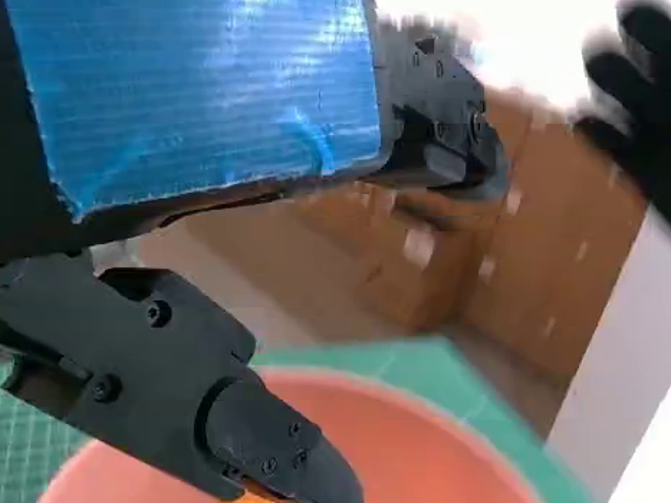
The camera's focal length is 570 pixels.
How far into the scene is the bowl seen at x=496, y=493, counting from the camera in centimeters? Just the number. 25.0
Tell me the distance between the spot at x=375, y=259 and the bowl seen at x=496, y=493. (in centimeters) Just the number. 175.1
Give the depth of the spot at x=375, y=259 relative to the camera. (in centimeters) Just the number. 199.8
quick q: the spot at x=351, y=201 under 500 cm from the cam? Reply YES or NO. YES
Hey, which is nearer the camera, the spot at x=624, y=360 or the spot at x=487, y=403? spot at x=487, y=403
Please compute the straight-line distance between the spot at x=540, y=120 and the spot at x=500, y=345. (in centimeters) Just the number. 71.0
